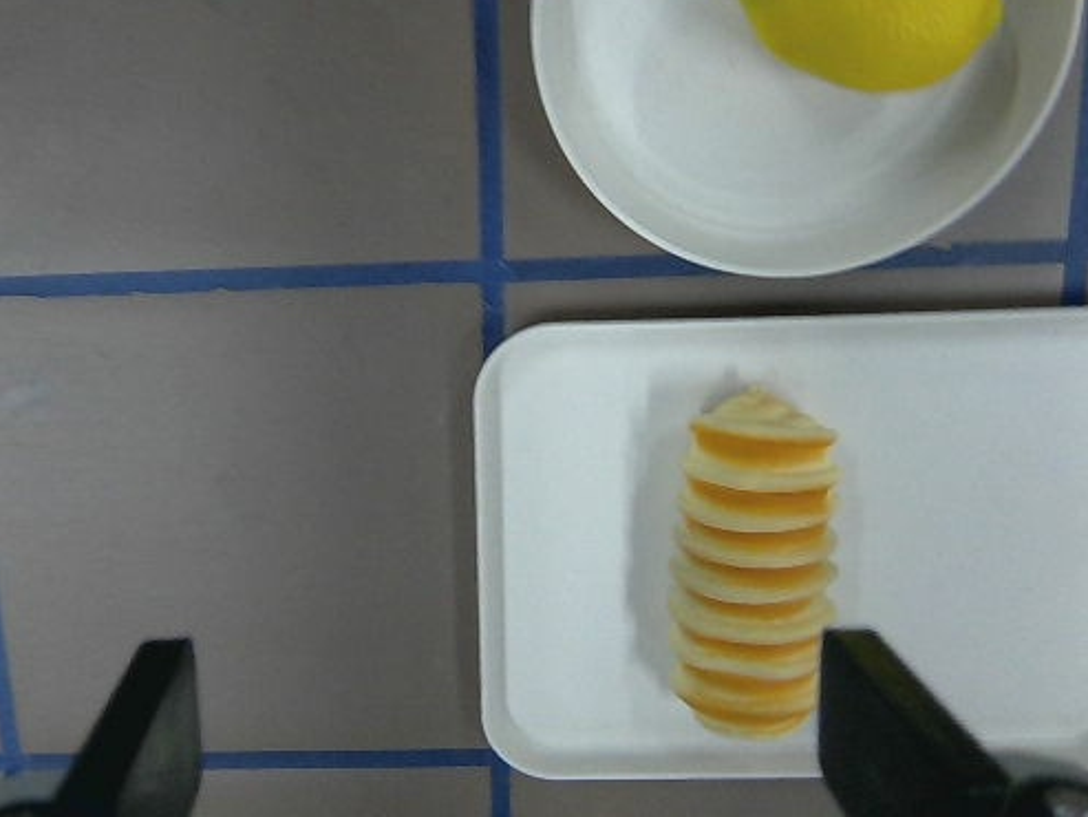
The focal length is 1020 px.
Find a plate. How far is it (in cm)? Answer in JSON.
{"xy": [753, 166], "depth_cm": 37.7}
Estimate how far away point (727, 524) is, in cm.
38.9
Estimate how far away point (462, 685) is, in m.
0.46
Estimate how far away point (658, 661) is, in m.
0.44
